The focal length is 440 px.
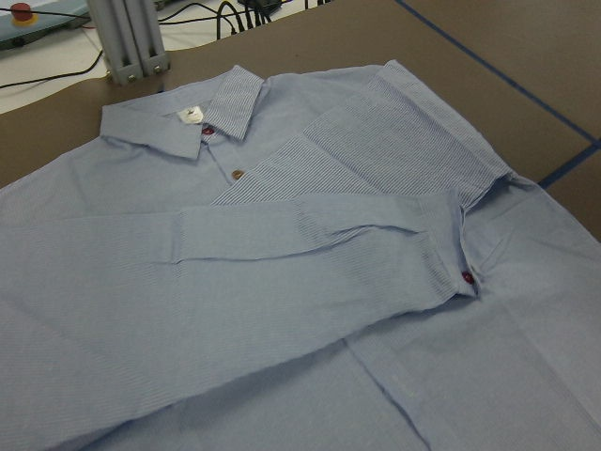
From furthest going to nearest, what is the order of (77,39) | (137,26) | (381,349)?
1. (77,39)
2. (137,26)
3. (381,349)

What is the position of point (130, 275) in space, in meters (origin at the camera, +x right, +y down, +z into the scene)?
(-0.149, 0.042, 0.384)

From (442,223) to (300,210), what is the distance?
14.2 centimetres

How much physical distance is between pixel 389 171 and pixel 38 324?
0.358 metres

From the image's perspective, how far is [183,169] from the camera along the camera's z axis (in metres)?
0.454

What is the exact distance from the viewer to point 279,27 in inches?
23.73

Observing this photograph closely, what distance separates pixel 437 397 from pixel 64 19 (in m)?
0.773

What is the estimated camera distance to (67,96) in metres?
0.503

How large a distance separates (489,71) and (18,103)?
66.8 centimetres

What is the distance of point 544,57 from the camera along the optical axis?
60.2 centimetres

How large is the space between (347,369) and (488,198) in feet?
0.791

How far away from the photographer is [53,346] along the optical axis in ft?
1.136

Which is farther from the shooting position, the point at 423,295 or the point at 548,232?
the point at 548,232

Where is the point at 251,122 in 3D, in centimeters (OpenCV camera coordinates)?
(-5.7, -12.0, 49.8)

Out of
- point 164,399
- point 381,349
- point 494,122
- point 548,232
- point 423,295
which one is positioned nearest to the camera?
point 164,399

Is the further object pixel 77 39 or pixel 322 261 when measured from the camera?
pixel 77 39

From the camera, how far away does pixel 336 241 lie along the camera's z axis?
0.411 m

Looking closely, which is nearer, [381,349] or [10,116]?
[381,349]

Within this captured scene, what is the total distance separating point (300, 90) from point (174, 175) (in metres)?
0.192

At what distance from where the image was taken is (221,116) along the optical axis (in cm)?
49.9

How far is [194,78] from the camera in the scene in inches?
20.99

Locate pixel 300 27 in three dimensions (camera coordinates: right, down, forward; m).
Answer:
(0.000, -0.278, 0.606)

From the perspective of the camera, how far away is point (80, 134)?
0.472 meters
